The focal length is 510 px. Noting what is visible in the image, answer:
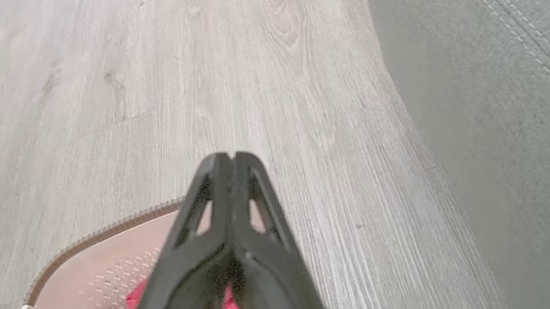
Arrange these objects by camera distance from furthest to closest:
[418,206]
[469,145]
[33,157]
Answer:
[33,157] → [418,206] → [469,145]

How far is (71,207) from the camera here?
0.83m

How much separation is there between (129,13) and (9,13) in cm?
54.6

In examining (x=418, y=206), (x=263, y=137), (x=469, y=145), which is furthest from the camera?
(x=263, y=137)

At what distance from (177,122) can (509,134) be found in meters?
0.62

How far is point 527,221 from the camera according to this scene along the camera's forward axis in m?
0.33

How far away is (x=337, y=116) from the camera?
75.0 centimetres

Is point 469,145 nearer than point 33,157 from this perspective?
Yes

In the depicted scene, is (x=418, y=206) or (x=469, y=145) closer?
(x=469, y=145)

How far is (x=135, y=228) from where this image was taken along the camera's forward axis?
0.56m

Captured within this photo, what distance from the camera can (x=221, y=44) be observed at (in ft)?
3.15

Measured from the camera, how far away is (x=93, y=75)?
1.06 m

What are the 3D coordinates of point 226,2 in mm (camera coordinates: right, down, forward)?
(-103, -321, 1044)

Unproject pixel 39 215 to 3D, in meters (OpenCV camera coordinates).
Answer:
(-0.398, 0.103, 0.846)

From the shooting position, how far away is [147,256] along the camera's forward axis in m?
0.58

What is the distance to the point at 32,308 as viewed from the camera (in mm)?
534

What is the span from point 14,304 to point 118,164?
0.26 metres

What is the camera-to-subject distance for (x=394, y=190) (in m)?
0.65

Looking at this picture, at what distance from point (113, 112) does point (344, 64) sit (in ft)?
1.47

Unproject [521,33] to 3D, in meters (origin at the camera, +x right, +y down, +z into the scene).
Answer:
(0.140, -0.069, 0.296)

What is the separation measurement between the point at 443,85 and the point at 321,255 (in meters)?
0.30

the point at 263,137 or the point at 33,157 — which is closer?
the point at 263,137

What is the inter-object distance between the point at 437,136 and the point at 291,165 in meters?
0.30
